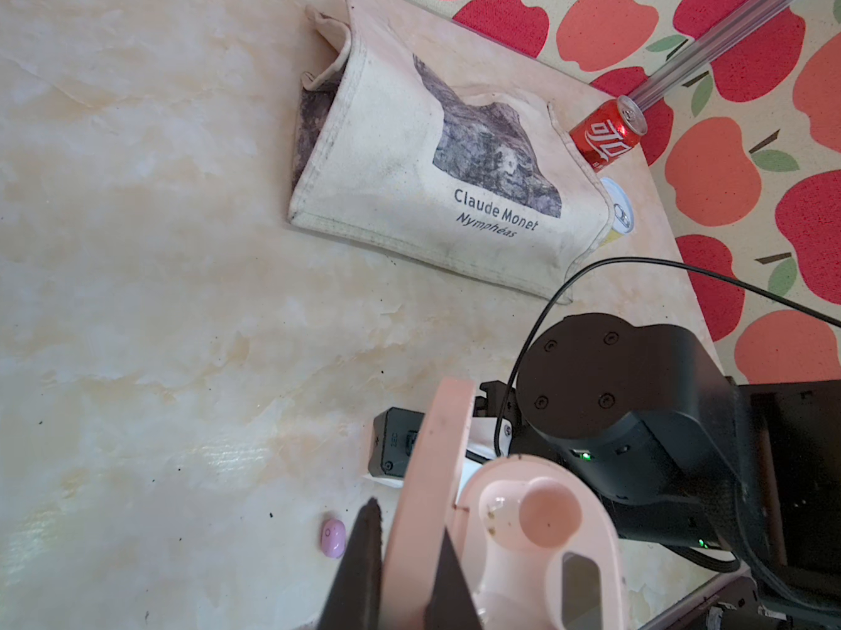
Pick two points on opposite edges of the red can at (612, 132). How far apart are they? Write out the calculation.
Actual span ≈ 6.2 cm
Edge pixels: (595, 110), (626, 151)
Apparent span = √((626 − 595)² + (151 − 110)²) = 51 px
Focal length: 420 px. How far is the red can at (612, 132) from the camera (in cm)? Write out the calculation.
Distance from the camera = focal length × actual span ÷ apparent span = 420 × 6.2 ÷ 51 = 51.1 cm
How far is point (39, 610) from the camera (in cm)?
21.5
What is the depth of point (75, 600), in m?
0.222
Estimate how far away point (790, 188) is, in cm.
66.8
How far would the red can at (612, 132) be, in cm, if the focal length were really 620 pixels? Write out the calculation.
Distance from the camera = focal length × actual span ÷ apparent span = 620 × 6.2 ÷ 51 = 75.4 cm
